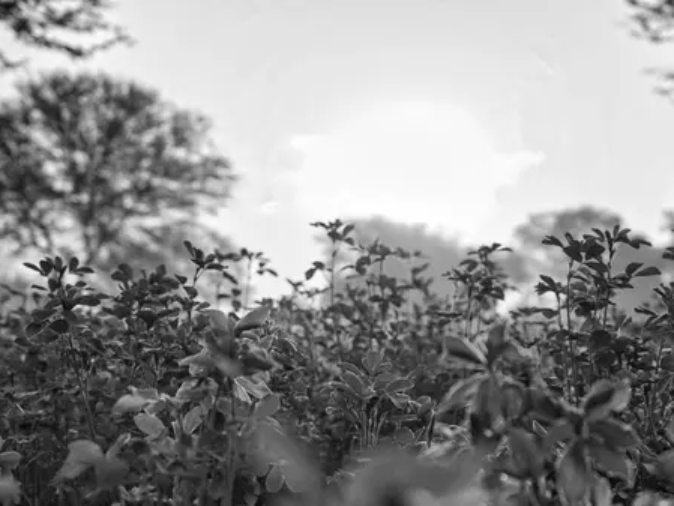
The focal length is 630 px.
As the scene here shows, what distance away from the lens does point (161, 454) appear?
123 centimetres

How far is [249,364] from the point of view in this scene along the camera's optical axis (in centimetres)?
109

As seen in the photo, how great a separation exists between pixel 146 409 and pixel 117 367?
4.50ft

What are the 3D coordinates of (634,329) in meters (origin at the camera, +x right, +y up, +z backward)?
(1.59, -0.41, -3.31)

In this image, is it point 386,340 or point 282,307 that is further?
point 282,307

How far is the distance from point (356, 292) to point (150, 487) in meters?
3.31

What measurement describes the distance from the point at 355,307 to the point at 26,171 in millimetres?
22996

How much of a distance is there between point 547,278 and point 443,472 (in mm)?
1764

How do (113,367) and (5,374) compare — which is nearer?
(113,367)

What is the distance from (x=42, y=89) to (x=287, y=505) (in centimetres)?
2633

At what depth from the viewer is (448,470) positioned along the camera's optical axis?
1.76 ft

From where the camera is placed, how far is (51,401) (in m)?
2.65

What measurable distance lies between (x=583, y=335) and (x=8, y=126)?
25.5m

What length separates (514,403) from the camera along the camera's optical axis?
3.10 feet

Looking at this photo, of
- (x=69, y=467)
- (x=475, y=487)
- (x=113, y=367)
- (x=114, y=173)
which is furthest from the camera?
(x=114, y=173)

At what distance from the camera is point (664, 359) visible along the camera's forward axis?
2066 mm

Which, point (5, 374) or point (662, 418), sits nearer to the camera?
point (662, 418)

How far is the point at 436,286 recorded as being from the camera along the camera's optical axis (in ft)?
131

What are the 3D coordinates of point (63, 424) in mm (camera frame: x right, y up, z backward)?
(-1247, -782, -2884)

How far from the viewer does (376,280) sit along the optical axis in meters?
4.35

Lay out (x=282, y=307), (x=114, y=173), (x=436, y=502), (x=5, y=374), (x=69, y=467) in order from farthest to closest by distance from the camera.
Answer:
(x=114, y=173) → (x=282, y=307) → (x=5, y=374) → (x=69, y=467) → (x=436, y=502)

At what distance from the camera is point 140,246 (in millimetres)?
26221

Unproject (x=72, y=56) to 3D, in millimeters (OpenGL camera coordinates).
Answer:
(-3470, 2584, -8292)
